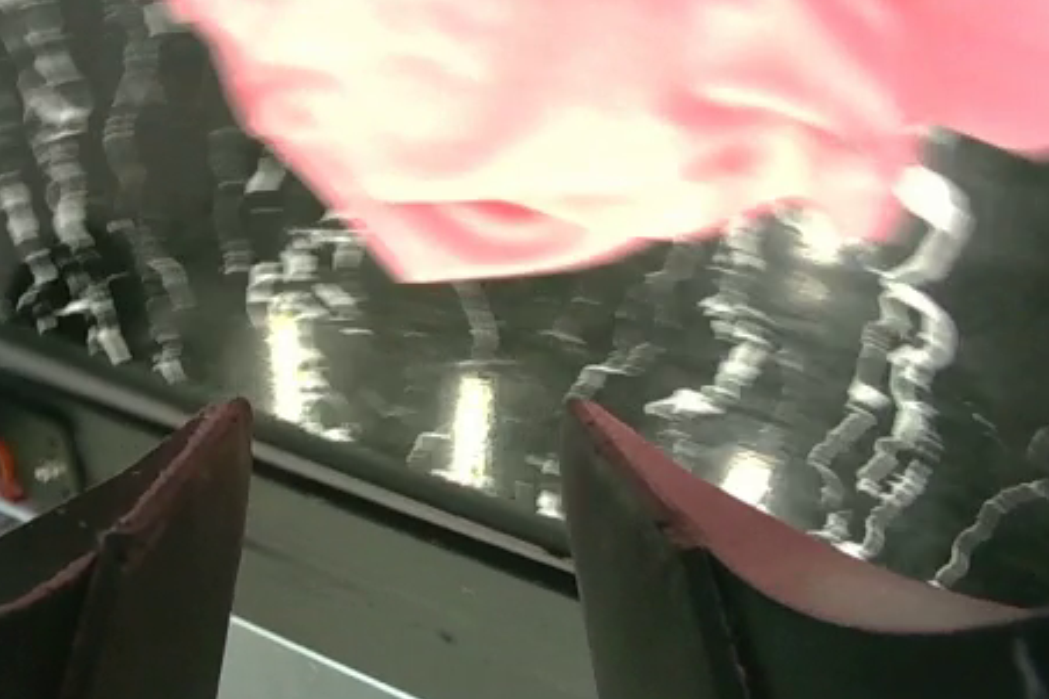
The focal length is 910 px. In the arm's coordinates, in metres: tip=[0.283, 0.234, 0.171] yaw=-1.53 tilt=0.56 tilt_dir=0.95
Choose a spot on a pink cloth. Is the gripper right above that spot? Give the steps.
Pink cloth: at (560, 1)
Where the gripper would land: (622, 144)
Gap right in the picture: about -0.026 m
Gap up in the picture: about 0.034 m
Picture right, in the arm's axes = (cos(yaw), sin(yaw)) = (cos(-1.53), sin(-1.53)) = (0.041, -0.999)
Picture up, in the arm's axes = (-sin(yaw), cos(yaw)) = (0.999, 0.041)
Move = gap right * picture right + gap up * picture up = -0.026 * (0.041, -0.999) + 0.034 * (0.999, 0.041) = (0.033, 0.027) m
Goal = tip + move = (0.283, 0.234) + (0.033, 0.027) = (0.316, 0.261) m
Length of the move = sqrt(0.033^2 + 0.027^2) = 0.043 m
Lined up (within 0.02 m)? 0.043 >= 0.02, so no
